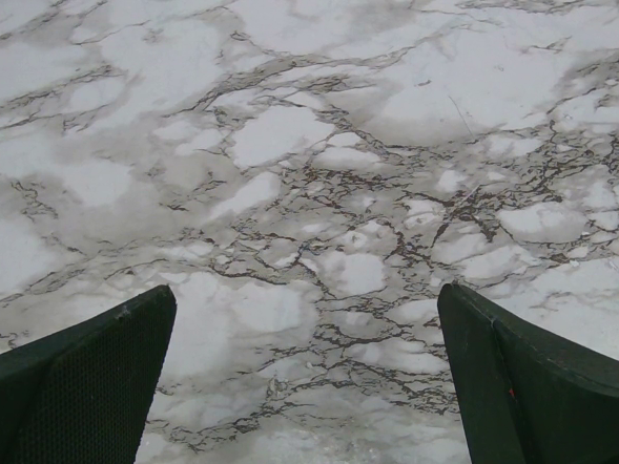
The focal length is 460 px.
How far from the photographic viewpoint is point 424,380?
18.1cm

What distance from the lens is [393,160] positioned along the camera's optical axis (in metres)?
0.24

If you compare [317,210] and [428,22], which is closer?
[317,210]

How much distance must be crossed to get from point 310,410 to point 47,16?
0.34 metres

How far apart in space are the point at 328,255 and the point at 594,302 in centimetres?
11.8

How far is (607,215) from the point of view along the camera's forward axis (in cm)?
20.9

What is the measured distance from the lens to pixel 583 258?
19.9 centimetres

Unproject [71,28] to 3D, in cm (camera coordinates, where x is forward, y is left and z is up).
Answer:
(33.1, 16.8, 14.4)

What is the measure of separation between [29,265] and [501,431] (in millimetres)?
226

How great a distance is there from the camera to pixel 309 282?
208 millimetres

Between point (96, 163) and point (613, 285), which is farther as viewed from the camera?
point (96, 163)

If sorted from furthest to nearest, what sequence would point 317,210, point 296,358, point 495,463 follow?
point 317,210
point 296,358
point 495,463

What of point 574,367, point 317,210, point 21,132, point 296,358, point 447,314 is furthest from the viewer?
point 21,132

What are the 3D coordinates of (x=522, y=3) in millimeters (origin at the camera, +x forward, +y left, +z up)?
(295, -141, 151)

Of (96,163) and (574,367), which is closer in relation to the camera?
(574,367)

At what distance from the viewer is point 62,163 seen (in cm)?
26.3

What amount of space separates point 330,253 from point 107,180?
132 millimetres

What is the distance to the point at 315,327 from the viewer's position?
0.648ft

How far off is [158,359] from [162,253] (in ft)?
0.32

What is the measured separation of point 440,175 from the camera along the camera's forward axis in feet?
0.76

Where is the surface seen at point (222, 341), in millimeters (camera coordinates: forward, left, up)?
(199, 38, -48)

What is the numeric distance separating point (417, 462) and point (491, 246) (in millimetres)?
100

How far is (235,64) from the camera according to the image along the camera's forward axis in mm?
292
